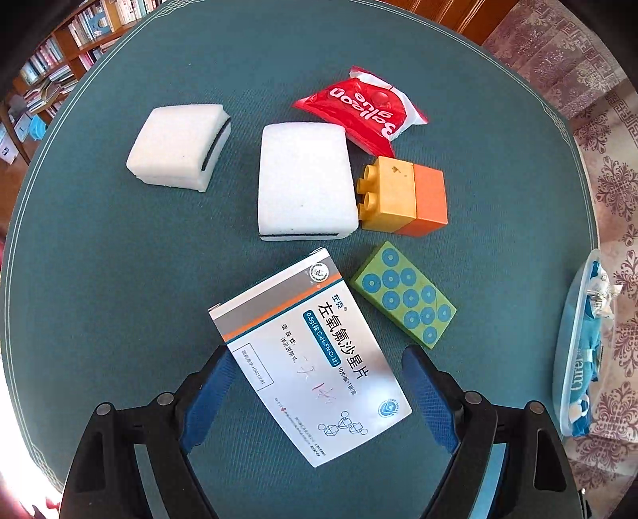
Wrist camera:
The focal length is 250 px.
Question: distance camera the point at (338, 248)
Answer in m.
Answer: 0.132 metres

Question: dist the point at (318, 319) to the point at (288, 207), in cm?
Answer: 5.1 centimetres

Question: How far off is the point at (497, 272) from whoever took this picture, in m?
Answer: 0.147 metres

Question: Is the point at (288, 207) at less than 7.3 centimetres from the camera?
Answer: no

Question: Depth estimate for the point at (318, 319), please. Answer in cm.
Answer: 10.9 centimetres

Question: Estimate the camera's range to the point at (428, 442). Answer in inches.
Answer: 5.2 inches

